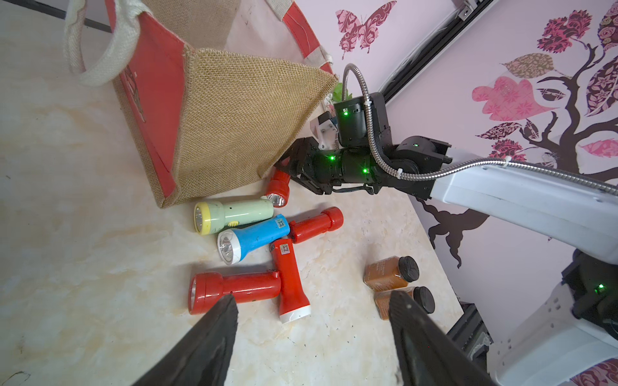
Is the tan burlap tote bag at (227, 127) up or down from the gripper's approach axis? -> up
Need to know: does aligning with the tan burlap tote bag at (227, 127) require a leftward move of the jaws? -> yep
